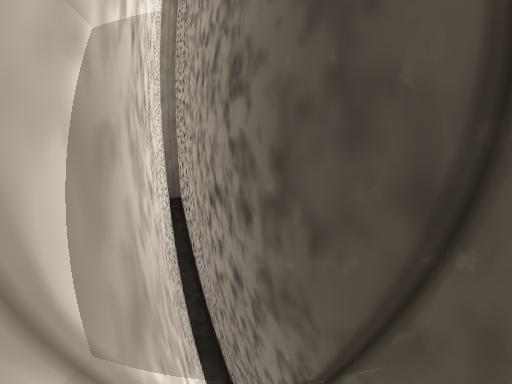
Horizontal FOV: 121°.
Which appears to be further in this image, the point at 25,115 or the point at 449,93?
the point at 449,93

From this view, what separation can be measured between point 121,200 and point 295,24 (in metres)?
0.16

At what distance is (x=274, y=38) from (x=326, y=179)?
129mm

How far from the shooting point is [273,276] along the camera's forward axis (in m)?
0.25

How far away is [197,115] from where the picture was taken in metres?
0.63

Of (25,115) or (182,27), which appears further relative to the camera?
(182,27)

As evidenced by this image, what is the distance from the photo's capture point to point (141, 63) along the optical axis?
0.858 feet

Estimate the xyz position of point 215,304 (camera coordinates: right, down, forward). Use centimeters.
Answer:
(-15.2, 42.1, 83.3)

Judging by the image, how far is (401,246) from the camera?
94 mm

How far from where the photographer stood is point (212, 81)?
1.355 feet

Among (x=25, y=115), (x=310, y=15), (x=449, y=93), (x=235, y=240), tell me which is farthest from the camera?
(x=235, y=240)

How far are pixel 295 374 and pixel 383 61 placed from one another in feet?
0.96

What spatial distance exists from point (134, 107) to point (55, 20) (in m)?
0.19

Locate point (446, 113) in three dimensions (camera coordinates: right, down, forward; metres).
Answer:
(0.069, -0.028, 0.066)

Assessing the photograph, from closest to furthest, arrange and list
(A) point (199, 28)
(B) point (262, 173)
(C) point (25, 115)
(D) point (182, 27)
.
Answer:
(C) point (25, 115) → (B) point (262, 173) → (A) point (199, 28) → (D) point (182, 27)

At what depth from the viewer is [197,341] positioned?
104.7cm

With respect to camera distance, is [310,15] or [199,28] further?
[199,28]

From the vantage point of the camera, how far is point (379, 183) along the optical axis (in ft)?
0.34

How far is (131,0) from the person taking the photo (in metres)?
0.14

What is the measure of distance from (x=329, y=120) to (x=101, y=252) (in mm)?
131

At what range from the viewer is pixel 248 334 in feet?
1.31

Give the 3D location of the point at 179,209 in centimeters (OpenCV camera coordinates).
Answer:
(-66.0, 15.1, 202.0)

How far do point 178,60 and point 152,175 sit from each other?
3.928 feet
